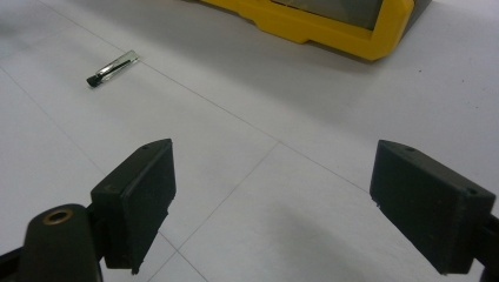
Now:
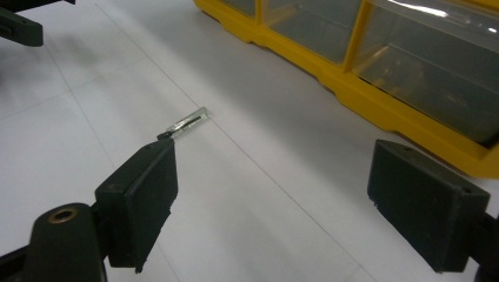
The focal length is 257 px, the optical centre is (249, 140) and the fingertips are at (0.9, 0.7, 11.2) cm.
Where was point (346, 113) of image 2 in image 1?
[268, 38]
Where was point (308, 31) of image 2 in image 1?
out of view
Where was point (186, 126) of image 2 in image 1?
[116, 69]
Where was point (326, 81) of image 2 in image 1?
[245, 12]
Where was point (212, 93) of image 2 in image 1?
[140, 42]
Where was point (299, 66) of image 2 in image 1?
[221, 6]
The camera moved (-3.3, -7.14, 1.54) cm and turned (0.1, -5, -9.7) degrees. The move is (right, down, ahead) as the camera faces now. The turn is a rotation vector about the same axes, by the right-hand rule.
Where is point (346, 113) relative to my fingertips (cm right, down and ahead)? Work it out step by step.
Same point in image 1: (268, 38)
Lens distortion: small
Without the rotation = (268, 38) rotated by (-0.1, 5, 9.7) degrees = (308, 44)
Parallax in y = 44 − 113 = -69 px
Pixels from centre = 44 − 140 = -96 px
Depth = (focal length × move down − pixels from centre × move ahead) ÷ parallax = (257 × (-7.14) − (-96) × 1.54) ÷ (-69) = (-1834.98 − (-147.84)) ÷ (-69) = -1687.14 ÷ (-69) = 24.5 cm
Right of the camera = (x − centre x) × depth ÷ focal length = (346 − 249) × 24.5 ÷ 257 = 9.2 cm
Down from the camera = (y − centre y) × depth ÷ focal length = (113 − 140) × 24.5 ÷ 257 = -2.6 cm
From the fingertips = (right, down, depth) − fingertips = (9.2, -2.6, 24.5) − (0.9, 0.7, 11.2) = (8.3, -3.3, 13.3) cm
Would the fingertips close on that exact spot? no
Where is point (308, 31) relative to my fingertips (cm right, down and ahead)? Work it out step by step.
Same point in image 1: out of view, so can't triangulate
Depth by eye ≈ 24.5 cm
Right of the camera ≈ 5.8 cm
Down from the camera ≈ -10.5 cm
From the fingertips = (right, down, depth) − fingertips = (5.8, -10.5, 24.5) − (0.9, 0.7, 11.2) = (4.9, -11.2, 13.3) cm
Would the fingertips close on that exact spot? no
